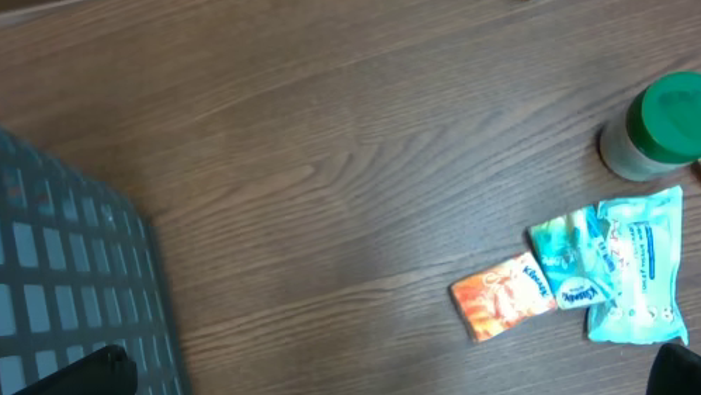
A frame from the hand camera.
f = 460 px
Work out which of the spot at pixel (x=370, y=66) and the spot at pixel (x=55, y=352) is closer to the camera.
The spot at pixel (x=55, y=352)
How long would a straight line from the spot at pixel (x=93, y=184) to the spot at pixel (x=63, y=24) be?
27.0 cm
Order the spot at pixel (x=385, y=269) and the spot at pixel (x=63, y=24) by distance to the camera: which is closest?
The spot at pixel (x=385, y=269)
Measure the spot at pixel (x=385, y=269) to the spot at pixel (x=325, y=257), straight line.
5.7 cm
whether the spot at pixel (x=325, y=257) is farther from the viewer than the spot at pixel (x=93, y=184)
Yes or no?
Yes
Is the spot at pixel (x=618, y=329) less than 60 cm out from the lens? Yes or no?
Yes
